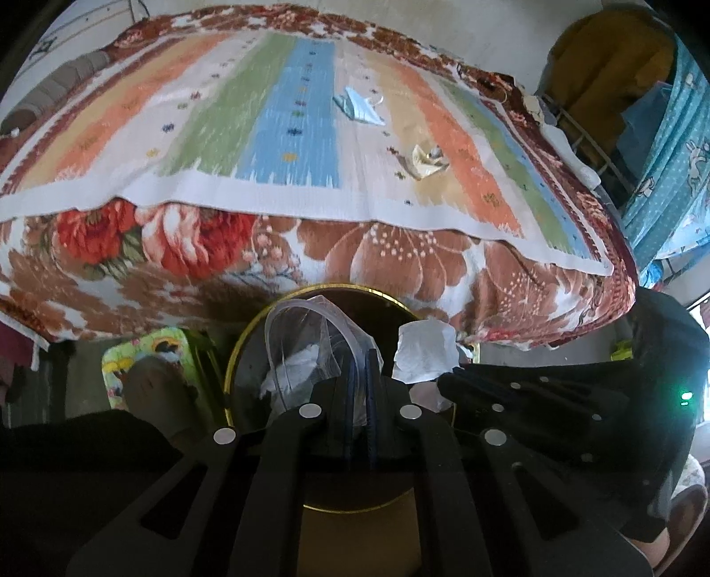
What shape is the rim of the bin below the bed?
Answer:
The bin's rim is round.
From where the camera stands, is the crumpled yellowish wrapper at pixel (425, 161) or the spot at pixel (378, 523) closer?
Answer:
the spot at pixel (378, 523)
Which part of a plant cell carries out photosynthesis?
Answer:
The chloroplast
How far does the spot at pixel (421, 291) lie from the point of view of this shot (cm)?
Answer:
31.8 centimeters
So how far away from us is the striped mat at pixel (289, 132) in this picture (cm)?
Answer:
31.3 centimeters
The spot at pixel (359, 106) or the bin at pixel (234, 355): which one is nearer the camera?
Answer:
the bin
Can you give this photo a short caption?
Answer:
Tidying litter from a bed into a bin
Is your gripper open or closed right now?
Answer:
It looks closed, or nearly so.
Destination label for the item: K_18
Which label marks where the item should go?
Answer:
K_18
